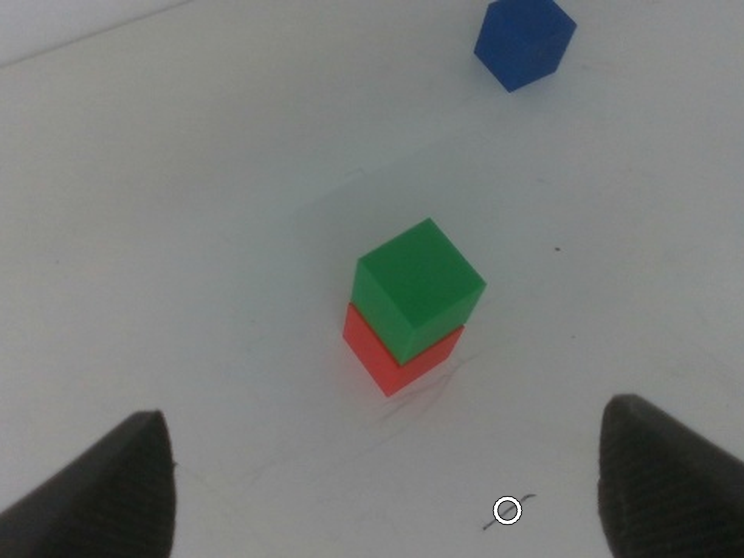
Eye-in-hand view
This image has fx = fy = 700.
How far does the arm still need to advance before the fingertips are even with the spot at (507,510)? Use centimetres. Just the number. 23.0
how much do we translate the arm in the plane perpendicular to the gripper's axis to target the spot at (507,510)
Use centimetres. right by 7.6, then down by 19.6
